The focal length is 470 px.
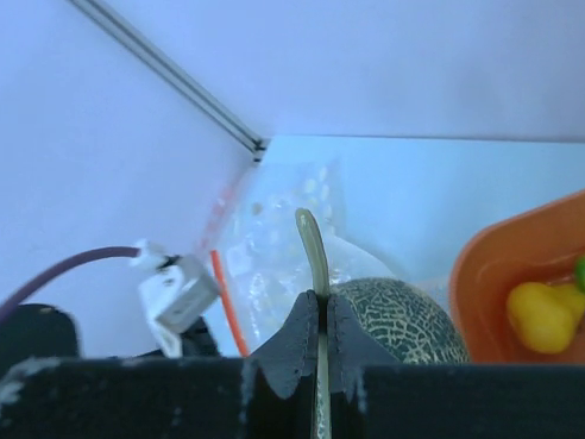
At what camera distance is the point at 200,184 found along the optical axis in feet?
3.401

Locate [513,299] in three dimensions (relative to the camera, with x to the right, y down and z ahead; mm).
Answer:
(231, 84, 486)

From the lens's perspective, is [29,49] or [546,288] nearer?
[546,288]

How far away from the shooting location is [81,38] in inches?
32.24

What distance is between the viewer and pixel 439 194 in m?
0.691

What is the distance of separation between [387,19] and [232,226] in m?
0.511

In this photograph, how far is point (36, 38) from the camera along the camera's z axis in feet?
2.531

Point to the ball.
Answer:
[400,320]

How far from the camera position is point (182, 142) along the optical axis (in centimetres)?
99.1

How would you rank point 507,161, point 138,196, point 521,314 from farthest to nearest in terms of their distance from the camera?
point 138,196, point 507,161, point 521,314

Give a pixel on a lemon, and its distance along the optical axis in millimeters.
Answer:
(542,314), 462 millimeters

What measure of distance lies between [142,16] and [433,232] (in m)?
0.593

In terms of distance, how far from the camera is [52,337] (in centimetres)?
28.7

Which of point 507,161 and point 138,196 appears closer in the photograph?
point 507,161

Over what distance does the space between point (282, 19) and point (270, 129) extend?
0.380 m

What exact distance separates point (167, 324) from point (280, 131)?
0.755 meters

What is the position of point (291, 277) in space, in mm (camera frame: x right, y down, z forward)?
(-2, 94, 771)

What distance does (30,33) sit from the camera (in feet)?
2.504

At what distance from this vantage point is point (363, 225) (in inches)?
29.46
